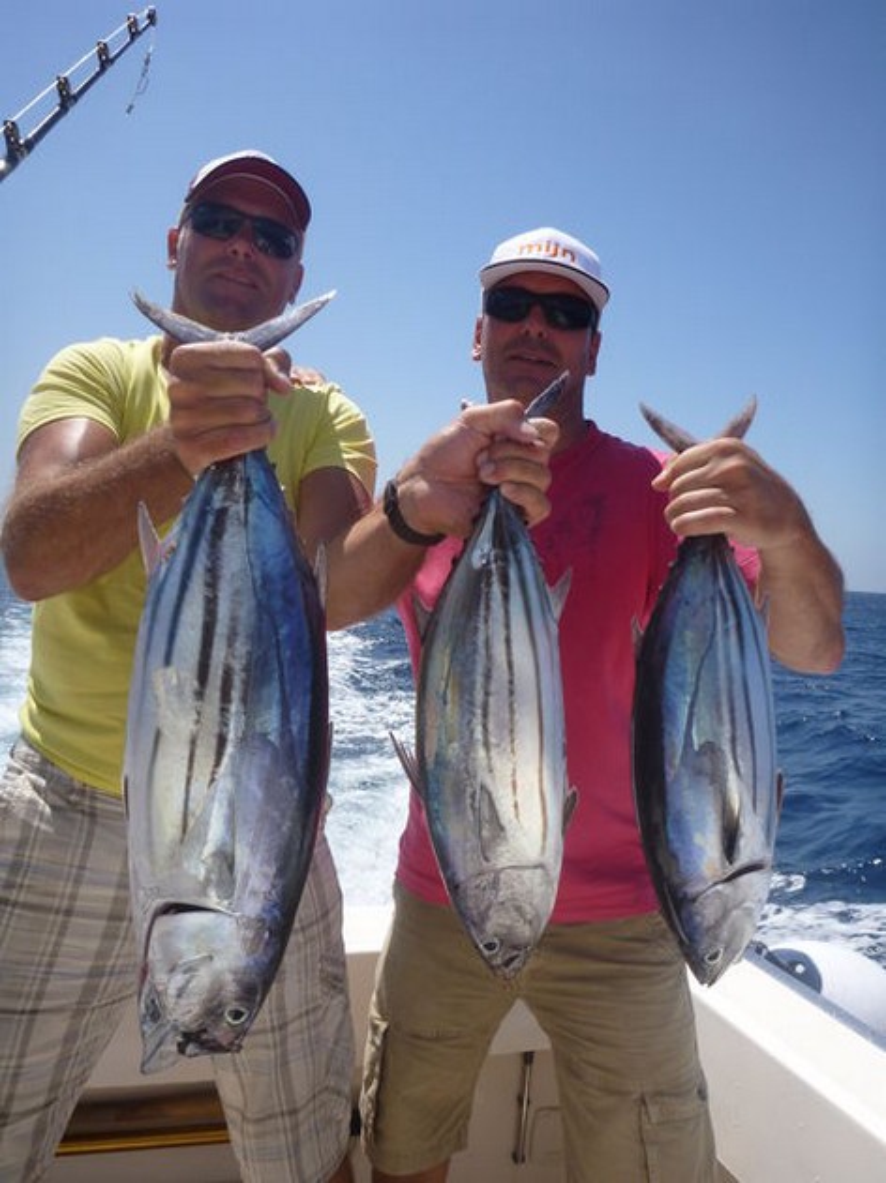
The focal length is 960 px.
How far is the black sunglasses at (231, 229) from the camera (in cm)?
123.4
